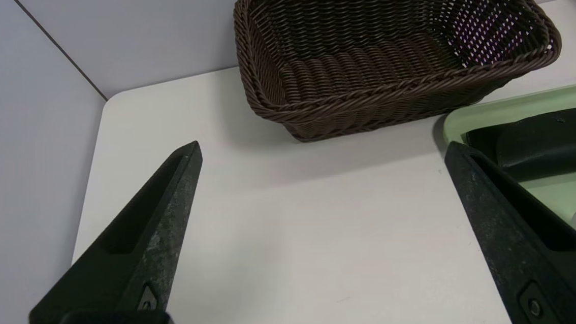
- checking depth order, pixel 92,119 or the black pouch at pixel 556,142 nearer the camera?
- the black pouch at pixel 556,142
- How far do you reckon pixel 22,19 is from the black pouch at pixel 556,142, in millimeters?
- 571 millimeters
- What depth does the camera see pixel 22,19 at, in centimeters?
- 36.4 centimeters
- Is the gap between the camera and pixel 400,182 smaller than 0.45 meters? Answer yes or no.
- yes
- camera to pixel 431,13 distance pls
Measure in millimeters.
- 429 millimeters
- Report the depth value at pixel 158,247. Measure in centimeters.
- 8.1 centimeters
